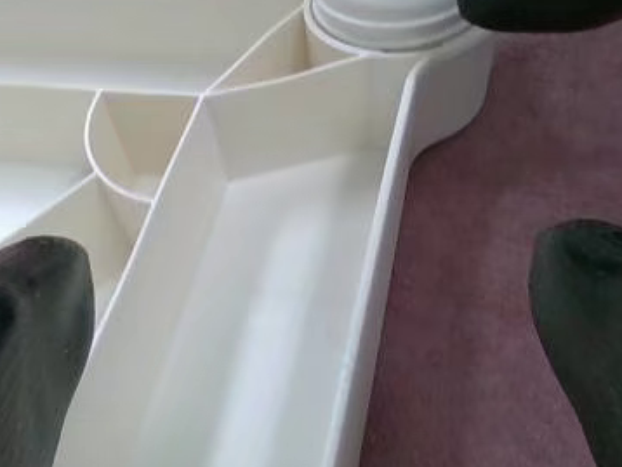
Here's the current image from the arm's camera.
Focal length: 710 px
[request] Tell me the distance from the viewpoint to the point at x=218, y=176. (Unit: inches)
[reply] Approx. 7.9 inches.
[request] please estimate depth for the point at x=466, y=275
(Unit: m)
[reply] Approx. 0.196 metres.
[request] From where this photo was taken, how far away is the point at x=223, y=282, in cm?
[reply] Approx. 18.6 centimetres.
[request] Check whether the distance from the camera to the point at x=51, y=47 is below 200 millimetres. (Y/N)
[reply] N.
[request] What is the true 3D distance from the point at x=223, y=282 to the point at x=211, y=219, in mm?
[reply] Approx. 21 millimetres.
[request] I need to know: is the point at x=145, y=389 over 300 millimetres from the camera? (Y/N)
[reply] N.
